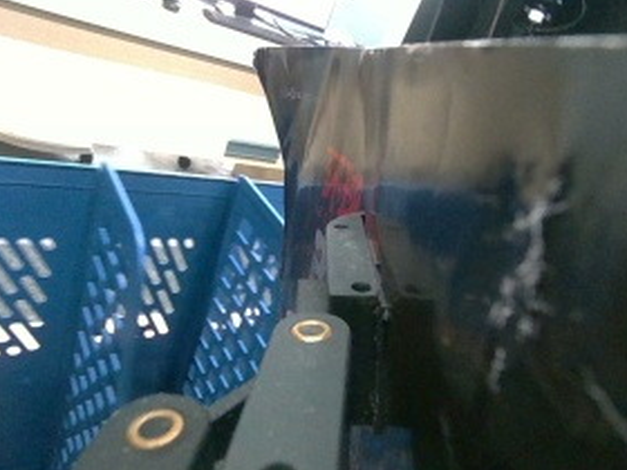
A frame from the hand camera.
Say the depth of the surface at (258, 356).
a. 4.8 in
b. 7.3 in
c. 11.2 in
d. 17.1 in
c
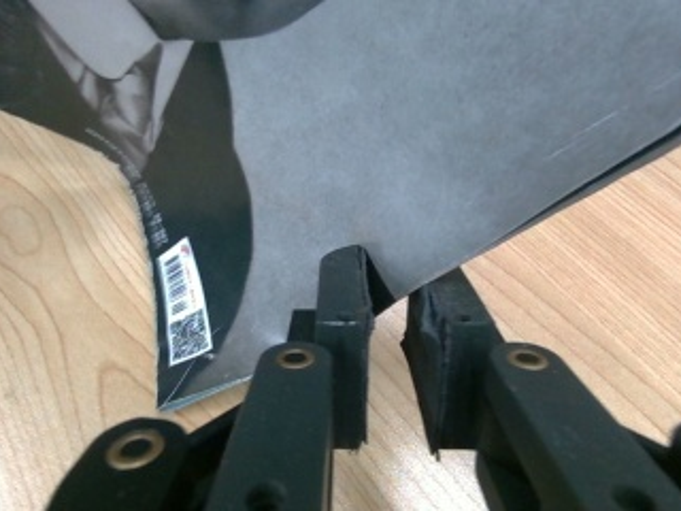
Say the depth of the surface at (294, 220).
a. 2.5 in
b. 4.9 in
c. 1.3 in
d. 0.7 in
b
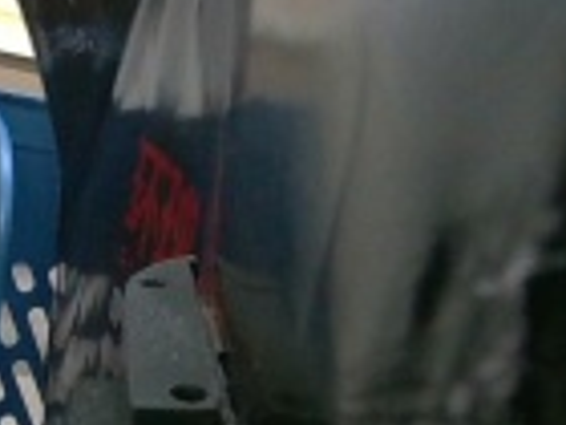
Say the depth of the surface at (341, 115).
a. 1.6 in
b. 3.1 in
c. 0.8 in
b
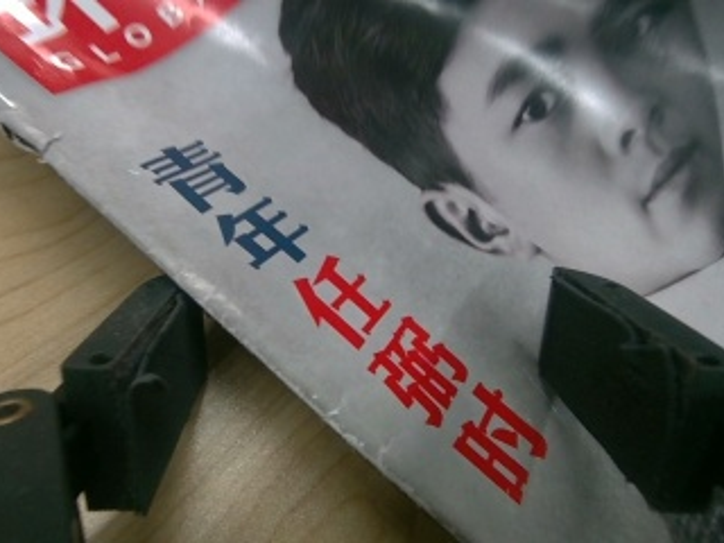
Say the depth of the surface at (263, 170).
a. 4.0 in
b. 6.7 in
a
